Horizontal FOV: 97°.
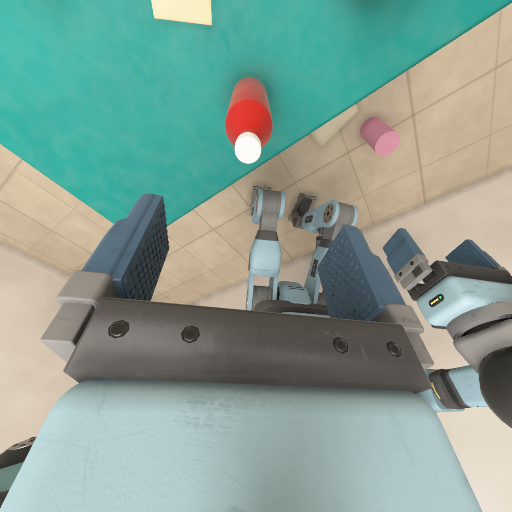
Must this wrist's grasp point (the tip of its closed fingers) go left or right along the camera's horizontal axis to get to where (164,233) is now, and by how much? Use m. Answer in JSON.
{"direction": "left", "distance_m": 0.046}

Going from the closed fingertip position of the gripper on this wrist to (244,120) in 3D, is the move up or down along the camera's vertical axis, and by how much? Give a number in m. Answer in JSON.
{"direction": "up", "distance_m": 0.174}

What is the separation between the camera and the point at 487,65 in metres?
1.02

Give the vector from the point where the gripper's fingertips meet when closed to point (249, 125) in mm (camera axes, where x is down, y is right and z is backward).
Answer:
(-165, -7, -173)

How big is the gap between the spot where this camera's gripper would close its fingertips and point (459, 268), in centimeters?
25.3

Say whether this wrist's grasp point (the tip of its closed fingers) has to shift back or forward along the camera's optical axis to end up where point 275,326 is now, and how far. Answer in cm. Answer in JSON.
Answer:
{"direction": "back", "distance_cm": 6.4}

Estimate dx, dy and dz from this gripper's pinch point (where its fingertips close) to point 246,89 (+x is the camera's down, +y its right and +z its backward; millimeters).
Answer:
(-260, -13, -236)

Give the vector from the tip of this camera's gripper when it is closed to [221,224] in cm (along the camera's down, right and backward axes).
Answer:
(-22.2, -25.3, -153.9)

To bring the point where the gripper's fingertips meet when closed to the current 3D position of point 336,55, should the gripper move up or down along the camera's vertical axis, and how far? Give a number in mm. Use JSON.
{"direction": "up", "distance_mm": 373}

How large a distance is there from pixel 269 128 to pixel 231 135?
5.8cm

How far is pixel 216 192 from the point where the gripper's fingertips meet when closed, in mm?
550

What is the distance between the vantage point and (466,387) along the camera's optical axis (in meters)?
0.54

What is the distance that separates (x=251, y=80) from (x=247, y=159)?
0.24m

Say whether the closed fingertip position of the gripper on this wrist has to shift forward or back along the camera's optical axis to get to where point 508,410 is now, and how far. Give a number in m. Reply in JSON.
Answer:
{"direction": "forward", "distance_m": 0.051}

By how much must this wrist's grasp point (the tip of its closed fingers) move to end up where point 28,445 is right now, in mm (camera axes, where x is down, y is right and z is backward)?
(232, -263, -132)

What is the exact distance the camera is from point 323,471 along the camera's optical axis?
4.6cm

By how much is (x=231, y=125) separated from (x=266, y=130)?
0.05 meters

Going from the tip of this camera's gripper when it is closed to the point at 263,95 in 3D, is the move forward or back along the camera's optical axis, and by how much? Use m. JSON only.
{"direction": "forward", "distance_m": 0.245}

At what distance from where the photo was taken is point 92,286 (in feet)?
0.23

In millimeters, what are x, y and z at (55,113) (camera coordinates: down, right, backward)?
(-314, -442, -497)
